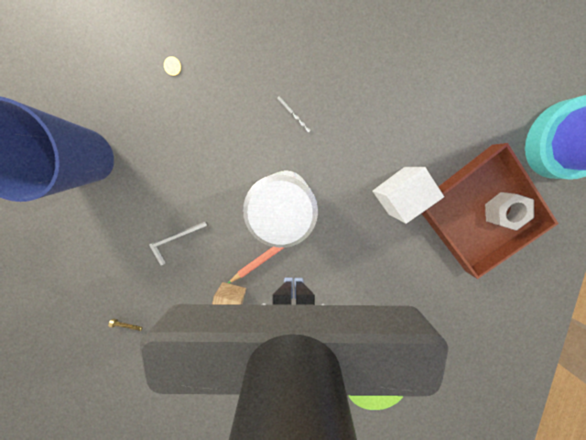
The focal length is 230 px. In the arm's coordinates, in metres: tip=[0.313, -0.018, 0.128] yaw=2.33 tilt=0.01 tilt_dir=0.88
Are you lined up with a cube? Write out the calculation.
Cube: pixel (229, 294)
Where the gripper would land: (294, 239)
Gap right in the image ~ -0.083 m
Gap up in the image ~ -0.070 m
Image right, in the arm's axes = (cos(yaw), sin(yaw)) = (cos(2.33), sin(2.33)) = (-0.688, 0.725)
Image up, in the arm's axes = (-sin(yaw), cos(yaw)) = (-0.725, -0.688)
Move = gap right * image right + gap up * image up = -0.083 * (-0.688, 0.725) + (-0.070) * (-0.725, -0.688) = (0.108, -0.012) m
Target = tip + move = (0.313, -0.018) + (0.108, -0.012) = (0.421, -0.030) m
Distance to move = sqrt(0.108**2 + (-0.012)**2) = 0.109 m
Lined up (within 0.02 m)? 0.109 >= 0.02, so no
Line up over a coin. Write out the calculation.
Coin: pixel (172, 66)
Where the gripper would land: (294, 239)
Gap right in the image ~ -0.137 m
Gap up in the image ~ 0.199 m
Image right, in the arm's axes = (cos(yaw), sin(yaw)) = (cos(2.33), sin(2.33)) = (-0.688, 0.725)
Image up, in the arm's axes = (-sin(yaw), cos(yaw)) = (-0.725, -0.688)
Move = gap right * image right + gap up * image up = -0.137 * (-0.688, 0.725) + 0.199 * (-0.725, -0.688) = (-0.050, -0.236) m
Target = tip + move = (0.313, -0.018) + (-0.050, -0.236) = (0.263, -0.254) m
Distance to move = sqrt((-0.050)**2 + (-0.236)**2) = 0.241 m
Lined up already (within 0.02 m)? 0.241 >= 0.02, so no
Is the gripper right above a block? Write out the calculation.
Block: pixel (408, 193)
Where the gripper would land: (294, 239)
Gap right in the image ~ 0.121 m
Gap up in the image ~ 0.064 m
Image right, in the arm's axes = (cos(yaw), sin(yaw)) = (cos(2.33), sin(2.33)) = (-0.688, 0.725)
Image up, in the arm's axes = (-sin(yaw), cos(yaw)) = (-0.725, -0.688)
Move = gap right * image right + gap up * image up = 0.121 * (-0.688, 0.725) + 0.064 * (-0.725, -0.688) = (-0.130, 0.044) m
Target = tip + move = (0.313, -0.018) + (-0.130, 0.044) = (0.183, 0.026) m
Distance to move = sqrt((-0.130)**2 + 0.044**2) = 0.137 m
Lined up (within 0.02 m)? 0.137 >= 0.02, so no
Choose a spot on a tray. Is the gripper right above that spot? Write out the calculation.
Tray: pixel (472, 212)
Where the gripper would land: (294, 239)
Gap right in the image ~ 0.226 m
Gap up in the image ~ 0.036 m
Image right, in the arm's axes = (cos(yaw), sin(yaw)) = (cos(2.33), sin(2.33)) = (-0.688, 0.725)
Image up, in the arm's axes = (-sin(yaw), cos(yaw)) = (-0.725, -0.688)
Move = gap right * image right + gap up * image up = 0.226 * (-0.688, 0.725) + 0.036 * (-0.725, -0.688) = (-0.182, 0.139) m
Target = tip + move = (0.313, -0.018) + (-0.182, 0.139) = (0.131, 0.121) m
Distance to move = sqrt((-0.182)**2 + 0.139**2) = 0.229 m
Lined up (within 0.02 m)? 0.229 >= 0.02, so no
